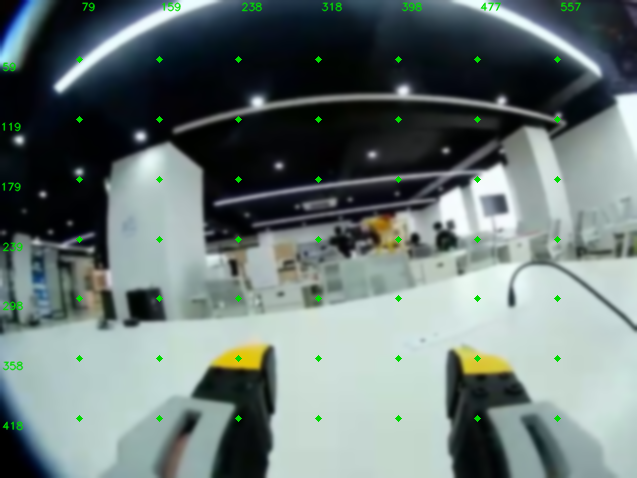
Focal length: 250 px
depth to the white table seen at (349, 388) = 0.3 metres
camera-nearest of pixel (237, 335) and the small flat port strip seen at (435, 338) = the small flat port strip seen at (435, 338)
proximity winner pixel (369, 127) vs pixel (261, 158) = pixel (369, 127)
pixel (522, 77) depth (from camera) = 2.0 metres
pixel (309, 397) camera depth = 0.3 metres
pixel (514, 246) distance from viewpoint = 2.3 metres
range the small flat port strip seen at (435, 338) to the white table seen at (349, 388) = 0.2 metres
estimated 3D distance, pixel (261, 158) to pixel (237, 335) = 4.0 metres
